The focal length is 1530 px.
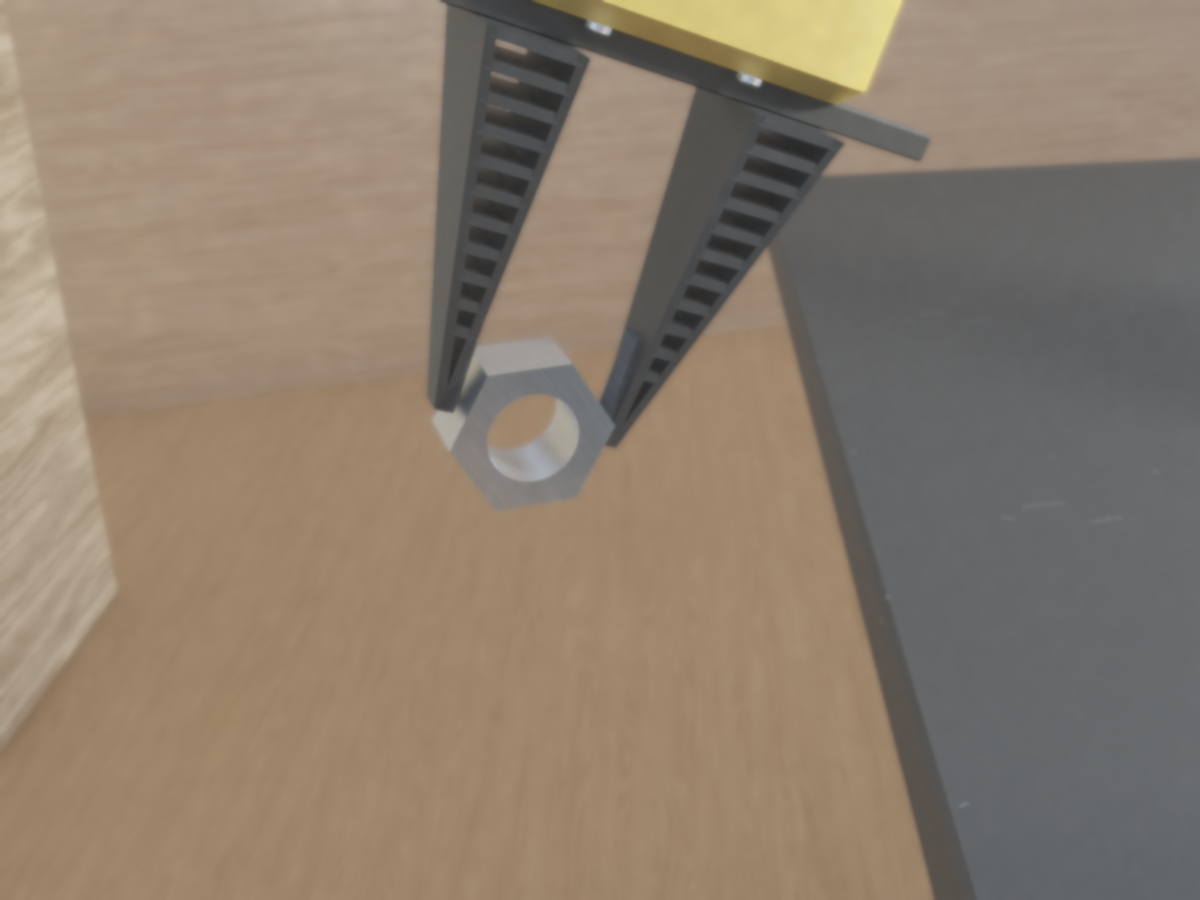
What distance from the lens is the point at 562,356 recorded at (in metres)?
0.326

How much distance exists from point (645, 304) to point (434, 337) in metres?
0.047

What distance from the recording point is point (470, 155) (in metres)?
0.293

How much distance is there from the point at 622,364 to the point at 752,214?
44mm

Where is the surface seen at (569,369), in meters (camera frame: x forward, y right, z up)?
(0.323, -0.006, 0.017)

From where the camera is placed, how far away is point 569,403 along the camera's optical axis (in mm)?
327

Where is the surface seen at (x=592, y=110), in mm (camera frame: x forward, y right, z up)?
(2633, -13, 585)

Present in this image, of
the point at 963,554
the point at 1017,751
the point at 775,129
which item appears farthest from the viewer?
the point at 963,554

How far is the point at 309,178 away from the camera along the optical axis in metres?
2.554

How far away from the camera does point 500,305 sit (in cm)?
271.3

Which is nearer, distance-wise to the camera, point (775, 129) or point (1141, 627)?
point (775, 129)

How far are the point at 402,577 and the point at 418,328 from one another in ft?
2.729

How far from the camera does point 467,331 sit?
314mm

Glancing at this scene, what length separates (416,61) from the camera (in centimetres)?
253.1

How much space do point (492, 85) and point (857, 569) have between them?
0.774 ft

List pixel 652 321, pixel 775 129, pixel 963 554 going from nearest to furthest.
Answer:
1. pixel 775 129
2. pixel 652 321
3. pixel 963 554

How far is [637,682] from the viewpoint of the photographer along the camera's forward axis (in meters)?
1.676

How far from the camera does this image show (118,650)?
1.812m

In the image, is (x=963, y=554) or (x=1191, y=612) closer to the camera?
(x=1191, y=612)

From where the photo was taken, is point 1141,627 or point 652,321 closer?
point 652,321

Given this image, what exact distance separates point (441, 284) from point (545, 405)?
86.95 inches

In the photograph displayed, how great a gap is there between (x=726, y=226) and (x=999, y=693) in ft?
0.462

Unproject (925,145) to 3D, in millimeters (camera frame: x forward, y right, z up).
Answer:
(332, 71, 66)
